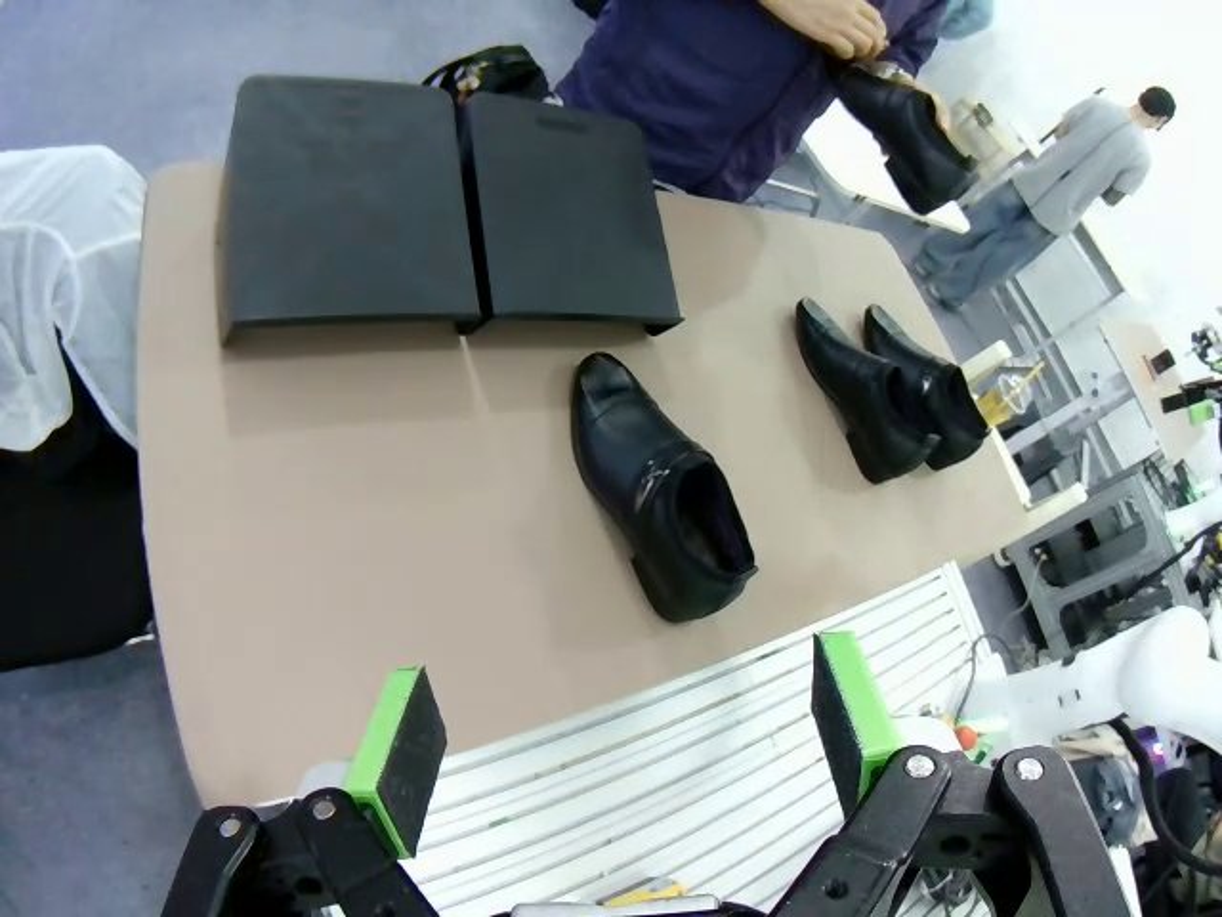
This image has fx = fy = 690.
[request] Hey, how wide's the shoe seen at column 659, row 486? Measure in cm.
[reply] 10.4 centimetres.
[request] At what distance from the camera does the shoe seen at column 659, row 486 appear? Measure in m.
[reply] 0.569 metres.
